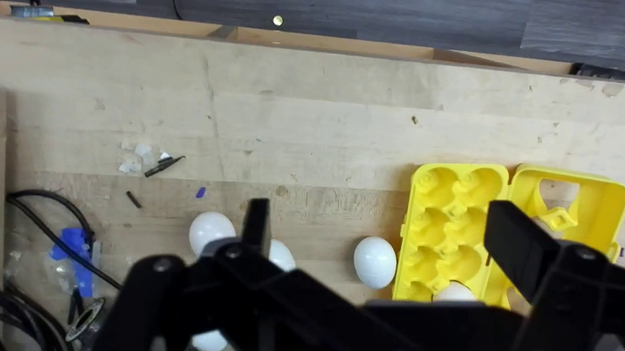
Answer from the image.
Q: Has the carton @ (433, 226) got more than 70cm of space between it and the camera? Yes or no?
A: No
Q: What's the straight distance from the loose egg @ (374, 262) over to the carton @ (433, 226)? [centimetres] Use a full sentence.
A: distance from the loose egg @ (374, 262) to the carton @ (433, 226) is roughly 8.2cm
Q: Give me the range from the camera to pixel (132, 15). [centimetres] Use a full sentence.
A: The camera is separated from pixel (132, 15) by 113.1cm.
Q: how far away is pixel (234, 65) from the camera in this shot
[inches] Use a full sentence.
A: The estimated depth of pixel (234, 65) from the camera is 14.4in.
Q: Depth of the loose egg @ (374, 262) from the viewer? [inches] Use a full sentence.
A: Measured from the camera, the loose egg @ (374, 262) is 16.6in away.
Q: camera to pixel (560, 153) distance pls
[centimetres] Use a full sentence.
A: Measured from the camera, pixel (560, 153) is 44.5cm away.
